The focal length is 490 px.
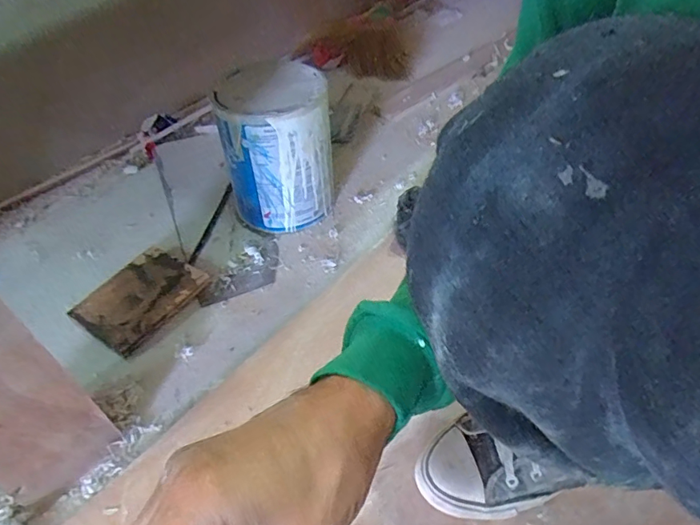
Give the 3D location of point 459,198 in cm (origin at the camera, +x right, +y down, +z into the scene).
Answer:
(3.4, -2.0, 15.4)

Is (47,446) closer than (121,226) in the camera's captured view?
Yes

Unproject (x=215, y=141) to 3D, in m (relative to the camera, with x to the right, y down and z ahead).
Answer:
(-0.268, -0.241, 0.980)

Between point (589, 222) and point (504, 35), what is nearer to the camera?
point (589, 222)

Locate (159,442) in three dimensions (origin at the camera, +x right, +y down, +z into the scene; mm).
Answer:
(-205, 195, 533)

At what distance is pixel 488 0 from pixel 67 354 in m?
1.430

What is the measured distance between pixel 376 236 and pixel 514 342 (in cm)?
63.4

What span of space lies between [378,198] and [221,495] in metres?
0.672

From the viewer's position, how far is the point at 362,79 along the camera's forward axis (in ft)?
3.747

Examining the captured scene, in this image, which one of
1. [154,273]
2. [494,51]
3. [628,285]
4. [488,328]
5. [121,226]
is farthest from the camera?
[494,51]

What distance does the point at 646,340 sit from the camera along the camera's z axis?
12.7 cm

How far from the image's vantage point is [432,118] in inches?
39.59

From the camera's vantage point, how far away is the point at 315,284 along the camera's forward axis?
2.322ft

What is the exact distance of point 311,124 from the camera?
67.6 cm

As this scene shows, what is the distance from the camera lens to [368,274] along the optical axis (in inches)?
27.23

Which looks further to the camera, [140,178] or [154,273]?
[140,178]

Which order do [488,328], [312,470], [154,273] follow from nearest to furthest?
[488,328], [312,470], [154,273]

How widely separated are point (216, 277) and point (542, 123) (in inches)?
24.78

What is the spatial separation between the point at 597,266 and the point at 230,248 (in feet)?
2.243

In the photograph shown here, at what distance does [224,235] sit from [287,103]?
0.244 metres

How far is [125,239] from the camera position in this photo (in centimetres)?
79.6

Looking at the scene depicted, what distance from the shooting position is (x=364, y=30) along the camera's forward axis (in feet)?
4.306

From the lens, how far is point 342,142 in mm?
955
